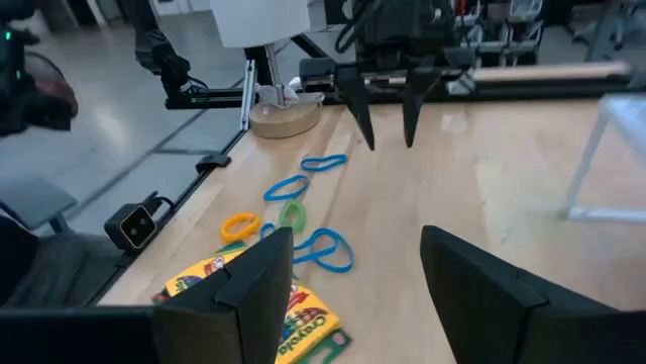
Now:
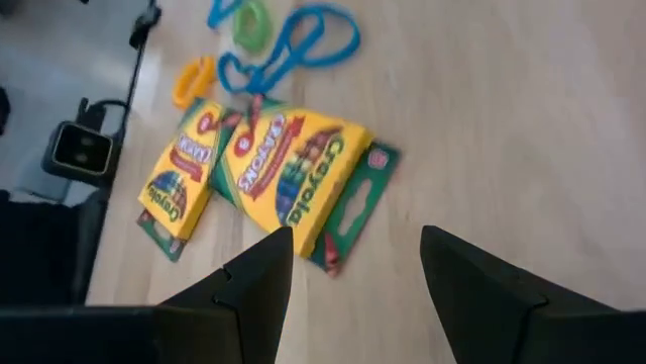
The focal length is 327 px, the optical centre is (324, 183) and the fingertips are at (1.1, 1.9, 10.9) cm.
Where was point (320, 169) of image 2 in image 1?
[306, 329]
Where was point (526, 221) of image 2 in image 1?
out of view
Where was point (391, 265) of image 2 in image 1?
out of view
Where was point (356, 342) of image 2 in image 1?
out of view
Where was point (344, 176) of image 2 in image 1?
[318, 340]
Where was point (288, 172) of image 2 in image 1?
[287, 321]
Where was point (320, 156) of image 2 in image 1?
[309, 321]
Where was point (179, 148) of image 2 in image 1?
[214, 265]
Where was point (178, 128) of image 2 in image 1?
[217, 252]
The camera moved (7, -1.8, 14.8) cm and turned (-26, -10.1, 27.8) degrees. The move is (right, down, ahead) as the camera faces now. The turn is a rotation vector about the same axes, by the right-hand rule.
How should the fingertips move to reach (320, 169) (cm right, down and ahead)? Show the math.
In image 1: (306, 329)
Lens distortion: small
Without the rotation = (306, 329) rotated by (26, 10.1, -27.8) degrees = (393, 157)
Disparity in x = 393 - 320 = 73 px
Pixels from centre = 393 - 324 = 69 px
Depth = (focal length * move right - pixels from centre * move ahead) / disparity = (327 * 7 - 69 * 14.8) / 73 = (2289 - 1021.2) / 73 = 1267.8 / 73 = 17.4 cm
Right of the camera = (x - centre x) * depth / focal length = (320 - 324) * 17.4 / 327 = -0.2 cm
Down from the camera = (y - centre y) * depth / focal length = (169 - 183) * 17.4 / 327 = -0.7 cm
From the fingertips = (right, down, depth) - fingertips = (-0.2, -0.7, 17.4) - (1.1, 1.9, 10.9) = (-1.3, -2.6, 6.5) cm
Between the fingers? no
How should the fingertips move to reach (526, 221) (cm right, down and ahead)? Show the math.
In image 1: out of view, so can't triangulate
Depth ≈ 12.2 cm
Right of the camera = (x - centre x) * depth / focal length = (526 - 324) * 12.2 / 327 = 7.5 cm
Down from the camera = (y - centre y) * depth / focal length = (221 - 183) * 12.2 / 327 = 1.4 cm
From the fingertips = (right, down, depth) - fingertips = (7.5, 1.4, 12.2) - (1.1, 1.9, 10.9) = (6.4, -0.5, 1.3) cm
Between the fingers? no
